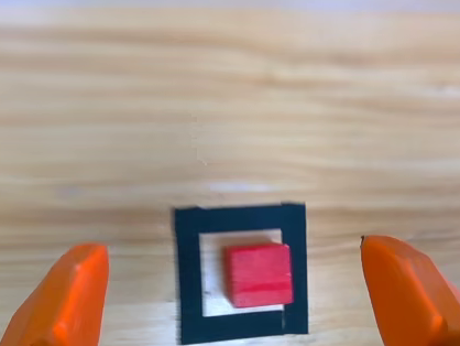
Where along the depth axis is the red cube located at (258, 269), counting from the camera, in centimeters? Its depth is about 29.3 centimeters.
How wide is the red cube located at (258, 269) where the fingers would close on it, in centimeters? roughly 4.5 centimeters
